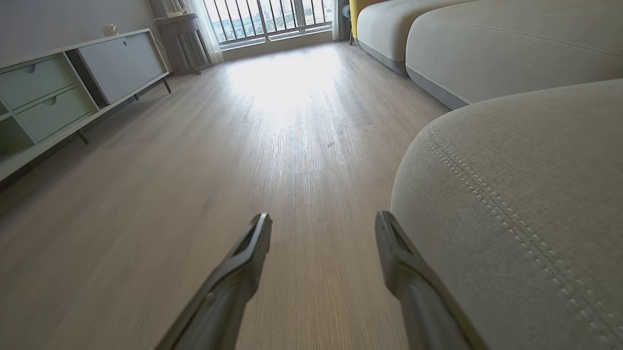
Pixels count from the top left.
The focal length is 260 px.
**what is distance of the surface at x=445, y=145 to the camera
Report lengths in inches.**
10.4in.

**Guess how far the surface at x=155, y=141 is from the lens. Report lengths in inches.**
55.9in.

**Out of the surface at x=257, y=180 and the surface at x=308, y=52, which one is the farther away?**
The surface at x=308, y=52.

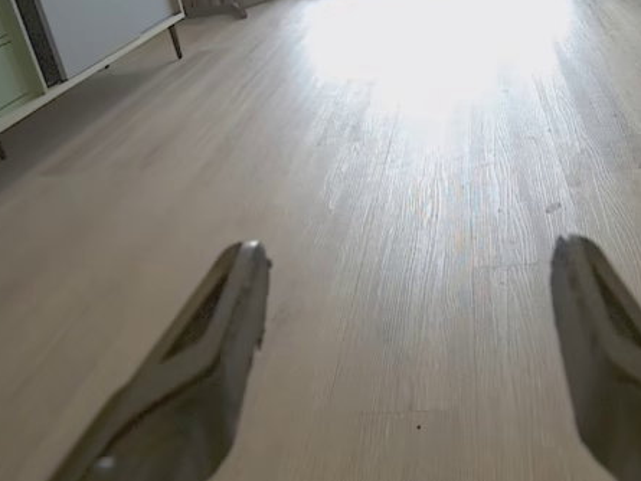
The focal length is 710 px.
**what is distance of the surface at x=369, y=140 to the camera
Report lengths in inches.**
64.4in.

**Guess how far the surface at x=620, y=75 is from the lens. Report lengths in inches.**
65.2in.

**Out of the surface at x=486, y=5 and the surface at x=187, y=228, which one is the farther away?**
The surface at x=486, y=5.

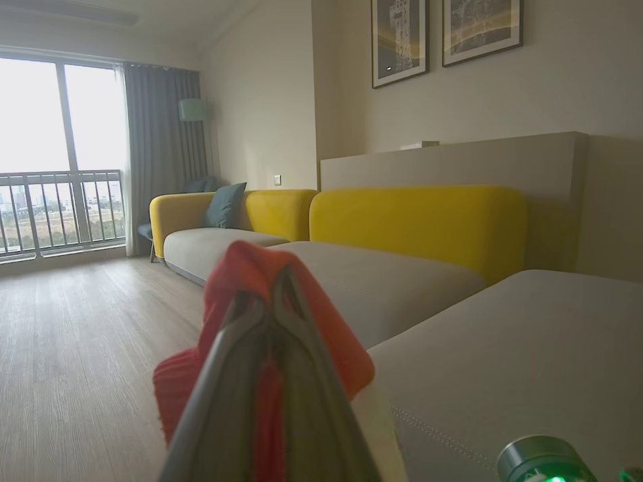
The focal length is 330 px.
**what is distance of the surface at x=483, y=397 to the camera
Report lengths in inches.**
22.3in.

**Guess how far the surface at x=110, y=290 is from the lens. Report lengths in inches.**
86.2in.

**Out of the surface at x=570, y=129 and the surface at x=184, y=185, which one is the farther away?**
The surface at x=184, y=185.

